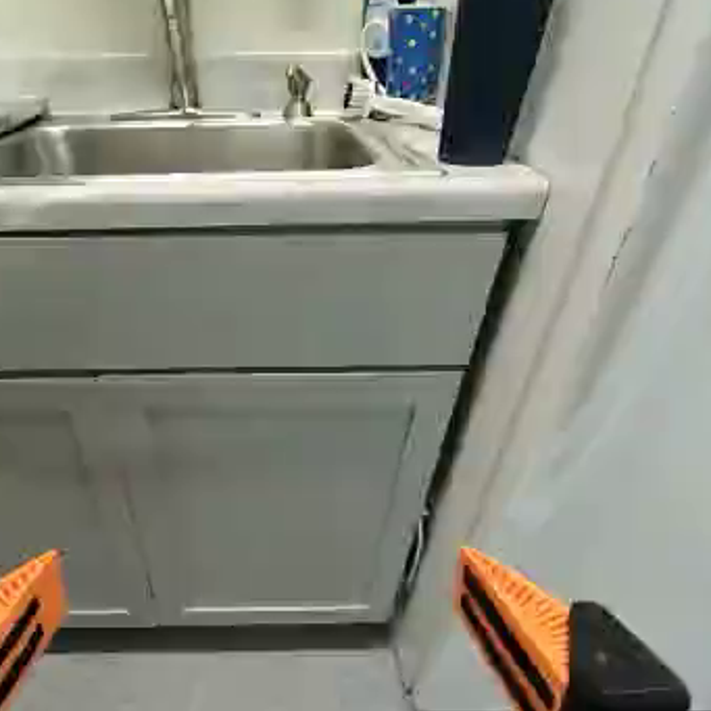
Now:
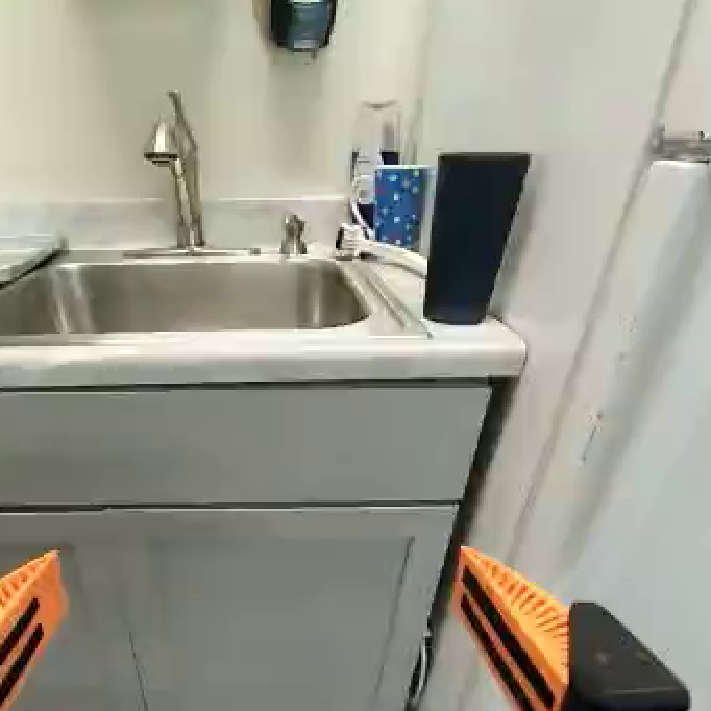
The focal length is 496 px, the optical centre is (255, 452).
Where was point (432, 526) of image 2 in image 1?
[436, 394]
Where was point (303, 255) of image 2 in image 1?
[308, 118]
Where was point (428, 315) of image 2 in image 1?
[443, 156]
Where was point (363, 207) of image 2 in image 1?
[376, 60]
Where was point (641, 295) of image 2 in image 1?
[679, 89]
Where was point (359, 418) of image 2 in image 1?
[365, 270]
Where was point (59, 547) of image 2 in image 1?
[57, 417]
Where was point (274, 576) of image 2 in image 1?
[274, 450]
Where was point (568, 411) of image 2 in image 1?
[588, 246]
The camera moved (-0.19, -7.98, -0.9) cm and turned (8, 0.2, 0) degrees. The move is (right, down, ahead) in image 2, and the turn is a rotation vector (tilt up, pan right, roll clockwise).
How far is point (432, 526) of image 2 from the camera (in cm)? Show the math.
In image 1: (436, 394)
Lens distortion: small
Corrected for the turn = (436, 394) rotated by (-8, -0.2, 0) degrees = (433, 464)
Disparity in y = 464 - 526 = -62 px
Pixels from centre = 464 - 452 = 12 px
Depth = (focal length * move down - pixels from centre * move ahead) / disparity = (496 * (-7.98) - 12 * (-0.9)) / (-62) = (-3958.08 - (-10.8)) / (-62) = -3947.28 / (-62) = 63.7 cm
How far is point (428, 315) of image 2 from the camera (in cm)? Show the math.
In image 1: (443, 156)
Lens distortion: small
Corrected for the turn = (443, 156) rotated by (-8, -0.2, 0) degrees = (428, 244)
Disparity in y = 244 - 315 = -71 px
Pixels from centre = 244 - 452 = -208 px
Depth = (focal length * move down - pixels from centre * move ahead) / disparity = (496 * (-7.98) - (-208) * (-0.9)) / (-71) = (-3958.08 - 187.2) / (-71) = -4145.28 / (-71) = 58.4 cm
